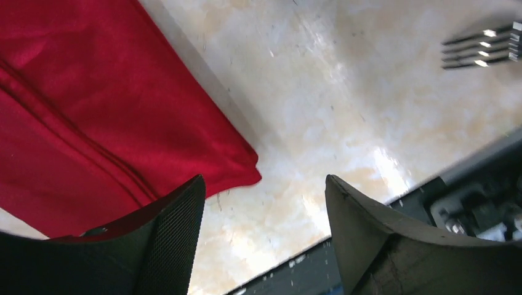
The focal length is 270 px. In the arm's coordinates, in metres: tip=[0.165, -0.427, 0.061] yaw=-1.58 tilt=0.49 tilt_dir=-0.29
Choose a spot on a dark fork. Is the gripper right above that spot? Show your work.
Dark fork: pixel (486, 48)
Spot straight below the gripper: (256, 149)
Error right in the picture ≈ 0.153 m
Error up in the picture ≈ 0.069 m
Picture right, in the arm's axes = (cos(yaw), sin(yaw)) = (cos(-1.58), sin(-1.58)) = (-0.009, -1.000)
Picture up, in the arm's axes = (-sin(yaw), cos(yaw)) = (1.000, -0.009)
Move = error right * picture right + error up * picture up = 0.153 * (-0.009, -1.000) + 0.069 * (1.000, -0.009) = (0.068, -0.154) m
Target = tip + move = (0.165, -0.427) + (0.068, -0.154) = (0.233, -0.581) m
Length of the move = sqrt(0.068^2 + (-0.154)^2) = 0.168 m
Lined up (within 0.02 m)? 0.168 >= 0.02, so no
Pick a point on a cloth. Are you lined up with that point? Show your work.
Cloth: pixel (116, 128)
Spot straight below the gripper: (256, 149)
Error right in the picture ≈ -0.090 m
Error up in the picture ≈ 0.020 m
Picture right, in the arm's axes = (cos(yaw), sin(yaw)) = (cos(-1.58), sin(-1.58)) = (-0.009, -1.000)
Picture up, in the arm's axes = (-sin(yaw), cos(yaw)) = (1.000, -0.009)
Move = error right * picture right + error up * picture up = -0.090 * (-0.009, -1.000) + 0.020 * (1.000, -0.009) = (0.021, 0.090) m
Target = tip + move = (0.165, -0.427) + (0.021, 0.090) = (0.186, -0.337) m
Length of the move = sqrt(0.021^2 + 0.090^2) = 0.092 m
Lined up (within 0.02 m)? 0.092 >= 0.02, so no
